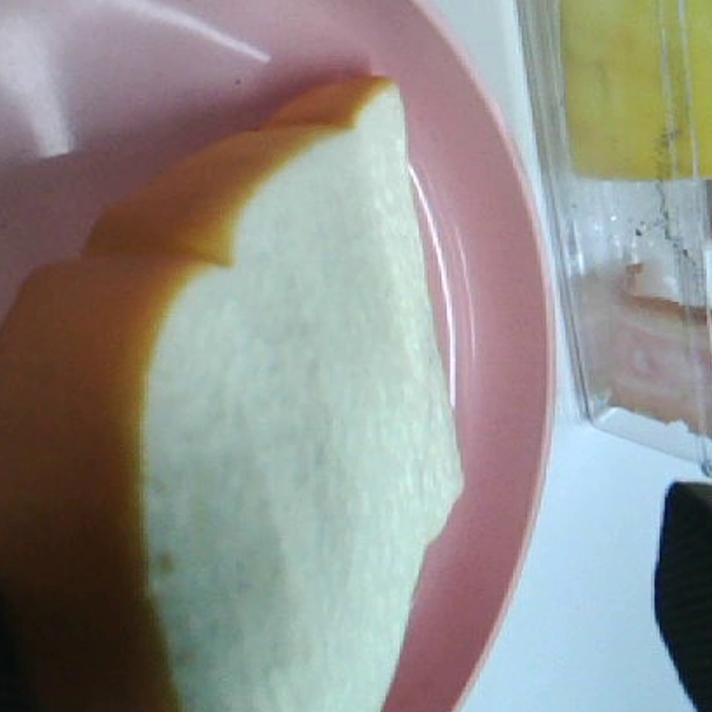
Say the pink plate at (6,86) is blown rightward. Does it drift toward the edge or the middle of the image?
Answer: The middle.
If something struck the pink plate at (6,86) on its left as seen in the photo, would the pink plate at (6,86) move toward the edge or the middle of the frame?
Answer: The middle.
